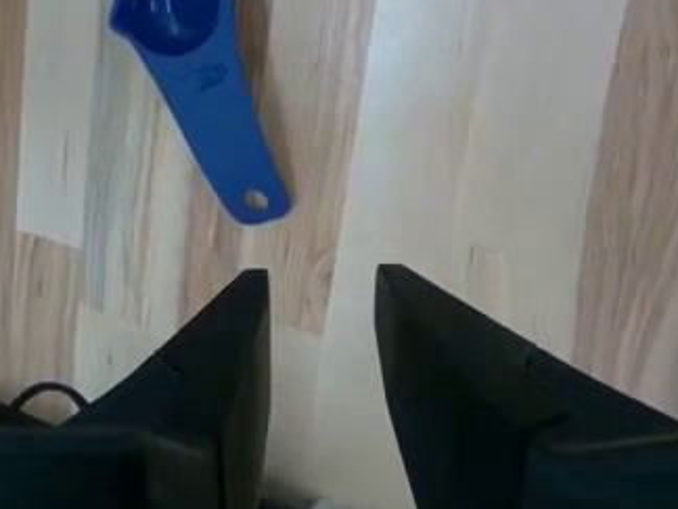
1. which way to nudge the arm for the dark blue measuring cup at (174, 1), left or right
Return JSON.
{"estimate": "left"}
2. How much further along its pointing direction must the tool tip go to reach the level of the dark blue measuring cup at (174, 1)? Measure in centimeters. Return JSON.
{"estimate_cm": 20.3}
